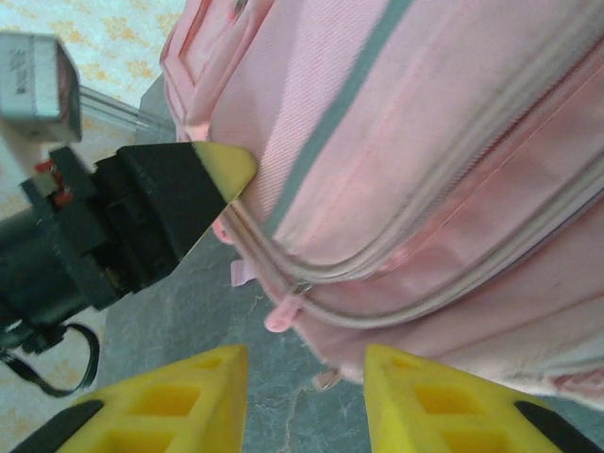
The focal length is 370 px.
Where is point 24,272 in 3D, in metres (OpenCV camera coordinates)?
(-0.122, 0.021, 0.158)

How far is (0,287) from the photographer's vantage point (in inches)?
6.10

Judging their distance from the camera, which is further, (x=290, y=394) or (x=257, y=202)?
(x=290, y=394)

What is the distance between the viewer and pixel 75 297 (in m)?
0.169

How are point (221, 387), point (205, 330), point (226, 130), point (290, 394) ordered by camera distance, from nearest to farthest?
1. point (221, 387)
2. point (226, 130)
3. point (290, 394)
4. point (205, 330)

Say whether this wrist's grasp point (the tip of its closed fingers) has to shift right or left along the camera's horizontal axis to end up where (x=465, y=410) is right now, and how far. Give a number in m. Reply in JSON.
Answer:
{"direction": "right", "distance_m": 0.030}

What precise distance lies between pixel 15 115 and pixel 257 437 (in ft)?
0.919

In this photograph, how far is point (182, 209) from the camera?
0.179 m

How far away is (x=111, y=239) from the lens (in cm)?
15.9

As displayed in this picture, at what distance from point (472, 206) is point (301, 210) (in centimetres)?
7.5

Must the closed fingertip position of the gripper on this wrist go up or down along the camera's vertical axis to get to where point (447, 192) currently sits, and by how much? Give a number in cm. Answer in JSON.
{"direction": "up", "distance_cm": 4.7}

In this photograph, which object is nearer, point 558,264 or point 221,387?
point 221,387

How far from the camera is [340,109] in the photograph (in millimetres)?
157

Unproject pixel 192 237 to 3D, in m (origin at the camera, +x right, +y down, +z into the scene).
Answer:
(-0.055, 0.007, 0.179)

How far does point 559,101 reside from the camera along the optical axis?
5.11 inches

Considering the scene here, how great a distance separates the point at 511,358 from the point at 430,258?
0.156ft

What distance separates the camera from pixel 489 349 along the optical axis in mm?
143

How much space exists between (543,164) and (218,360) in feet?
0.422

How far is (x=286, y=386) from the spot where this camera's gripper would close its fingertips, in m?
0.219

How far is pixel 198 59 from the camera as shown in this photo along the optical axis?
11.28 inches

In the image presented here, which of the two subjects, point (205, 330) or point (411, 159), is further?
point (205, 330)

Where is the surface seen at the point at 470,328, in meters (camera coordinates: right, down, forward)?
(0.067, 0.043, 0.149)

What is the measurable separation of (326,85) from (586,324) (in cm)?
14.3

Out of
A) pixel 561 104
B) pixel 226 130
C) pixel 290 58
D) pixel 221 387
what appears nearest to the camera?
pixel 221 387

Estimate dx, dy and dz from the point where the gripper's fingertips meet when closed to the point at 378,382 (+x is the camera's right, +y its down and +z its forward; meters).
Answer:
(0.015, -0.003, -0.018)

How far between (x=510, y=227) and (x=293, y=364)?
0.207m

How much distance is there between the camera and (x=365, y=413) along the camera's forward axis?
23.5cm
